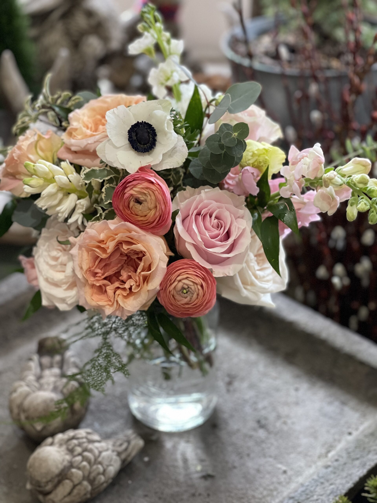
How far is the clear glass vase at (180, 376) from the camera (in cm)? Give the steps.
Edge pixels: (173, 318), (172, 432)
Actual span ≈ 19.4 cm
Span in the image = √((173 − 172)² + (432 − 318)²) = 114 px
Focal length ≈ 510 px
Distance = focal length × actual span ÷ span in the image = 510 × 19.4 ÷ 114 = 86.8 cm
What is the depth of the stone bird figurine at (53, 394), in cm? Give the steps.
Edge pixels: (46, 336), (46, 437)
Actual span ≈ 17.3 cm
Span in the image = 437 − 336 = 101 px
Distance = focal length × actual span ÷ span in the image = 510 × 17.3 ÷ 101 = 87.4 cm
